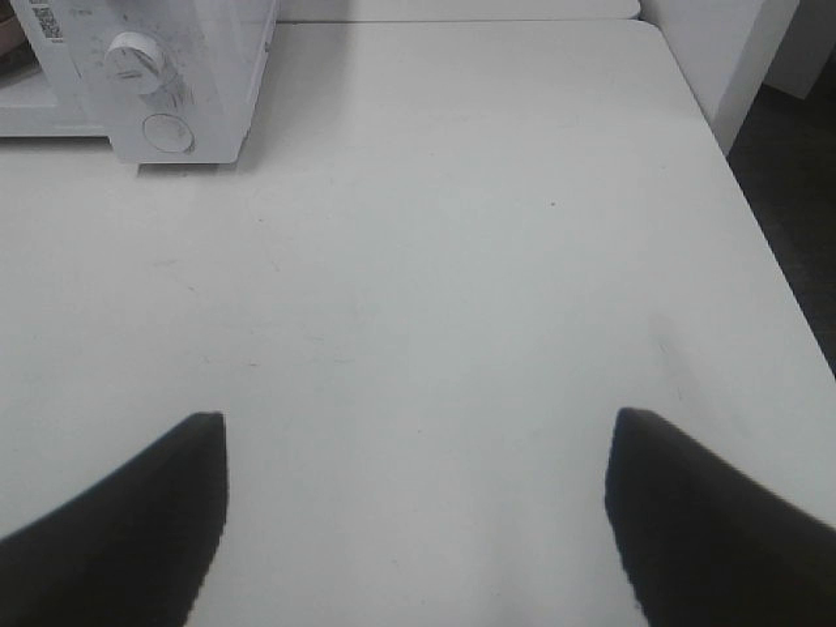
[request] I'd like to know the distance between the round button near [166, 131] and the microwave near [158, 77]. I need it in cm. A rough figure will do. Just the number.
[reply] 6
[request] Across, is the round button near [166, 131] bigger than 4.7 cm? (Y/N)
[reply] N
